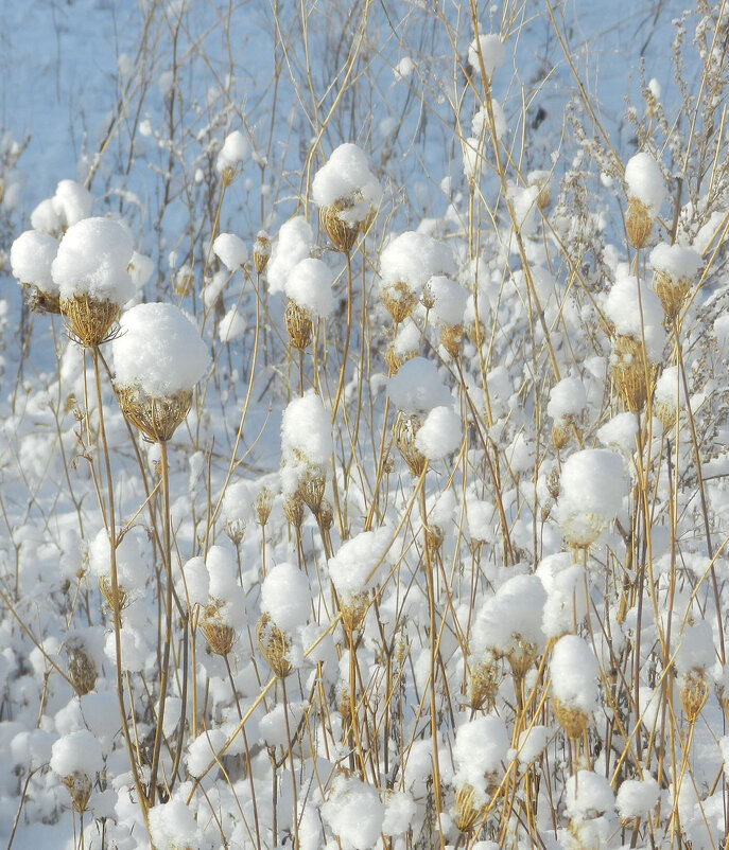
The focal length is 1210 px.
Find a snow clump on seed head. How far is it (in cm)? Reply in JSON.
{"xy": [590, 494], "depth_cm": 65.4}
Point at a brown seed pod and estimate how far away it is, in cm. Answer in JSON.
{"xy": [630, 371], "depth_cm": 75.0}
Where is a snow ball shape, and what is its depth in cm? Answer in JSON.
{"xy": [157, 367], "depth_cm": 62.4}
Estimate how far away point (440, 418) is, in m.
0.740
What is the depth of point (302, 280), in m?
0.782
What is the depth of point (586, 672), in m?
0.628
